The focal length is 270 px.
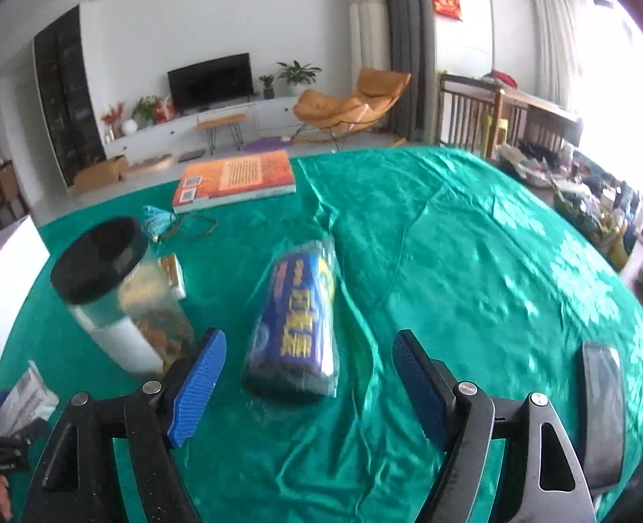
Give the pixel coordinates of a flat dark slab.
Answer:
[603,414]

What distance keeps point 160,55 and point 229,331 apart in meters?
3.153

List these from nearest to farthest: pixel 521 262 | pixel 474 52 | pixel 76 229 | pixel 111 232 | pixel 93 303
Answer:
pixel 93 303 → pixel 111 232 → pixel 521 262 → pixel 76 229 → pixel 474 52

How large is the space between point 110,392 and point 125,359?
69 mm

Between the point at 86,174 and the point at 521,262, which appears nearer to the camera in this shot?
the point at 521,262

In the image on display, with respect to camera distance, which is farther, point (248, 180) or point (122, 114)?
point (122, 114)

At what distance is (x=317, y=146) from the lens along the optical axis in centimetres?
219.9

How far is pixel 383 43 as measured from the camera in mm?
1995

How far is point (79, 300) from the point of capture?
4.36 inches

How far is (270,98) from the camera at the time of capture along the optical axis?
2470 mm

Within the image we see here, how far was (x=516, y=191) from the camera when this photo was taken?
0.431 m

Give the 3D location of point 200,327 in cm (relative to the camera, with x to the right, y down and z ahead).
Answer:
(-11.2, 6.2, 23.1)

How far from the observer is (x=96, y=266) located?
122 mm

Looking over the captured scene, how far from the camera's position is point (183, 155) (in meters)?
2.425

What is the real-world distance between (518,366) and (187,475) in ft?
0.907

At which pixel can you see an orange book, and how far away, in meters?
(240, 180), 0.428 meters

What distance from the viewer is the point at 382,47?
6.635 ft

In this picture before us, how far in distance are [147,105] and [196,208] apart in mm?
2881

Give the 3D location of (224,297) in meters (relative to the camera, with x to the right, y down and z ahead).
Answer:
(-0.098, 0.037, 0.261)
